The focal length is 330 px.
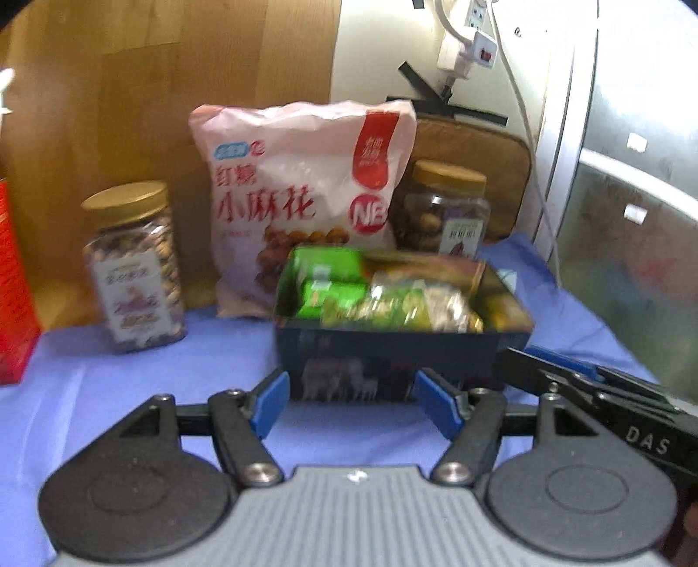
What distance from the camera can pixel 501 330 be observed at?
231 millimetres

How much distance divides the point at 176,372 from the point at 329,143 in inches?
10.54

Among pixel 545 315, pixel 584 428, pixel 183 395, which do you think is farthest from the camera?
pixel 545 315

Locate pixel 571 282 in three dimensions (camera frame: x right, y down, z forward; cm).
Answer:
(39.8, -3.2, 51.0)

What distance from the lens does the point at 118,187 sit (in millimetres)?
259

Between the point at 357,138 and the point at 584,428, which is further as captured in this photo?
the point at 357,138

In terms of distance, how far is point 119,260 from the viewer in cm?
23.2

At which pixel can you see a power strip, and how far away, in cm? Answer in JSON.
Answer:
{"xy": [467, 48], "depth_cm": 28.5}

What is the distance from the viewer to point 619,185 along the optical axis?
380mm

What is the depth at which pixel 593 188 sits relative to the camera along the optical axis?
0.427 meters

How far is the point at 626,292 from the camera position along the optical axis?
40.5 cm

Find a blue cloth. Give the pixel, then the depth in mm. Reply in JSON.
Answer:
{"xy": [131, 384], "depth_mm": 240}

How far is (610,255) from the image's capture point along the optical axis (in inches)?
16.72

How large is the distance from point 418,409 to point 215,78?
0.379 meters

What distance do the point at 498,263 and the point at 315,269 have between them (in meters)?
0.323

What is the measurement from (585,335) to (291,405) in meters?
0.385

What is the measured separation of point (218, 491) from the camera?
0.165ft

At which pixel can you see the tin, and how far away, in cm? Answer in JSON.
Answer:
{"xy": [393, 349], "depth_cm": 23.1}

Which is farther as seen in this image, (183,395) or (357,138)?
(357,138)

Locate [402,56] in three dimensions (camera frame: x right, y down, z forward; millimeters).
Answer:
(58, -311, 326)
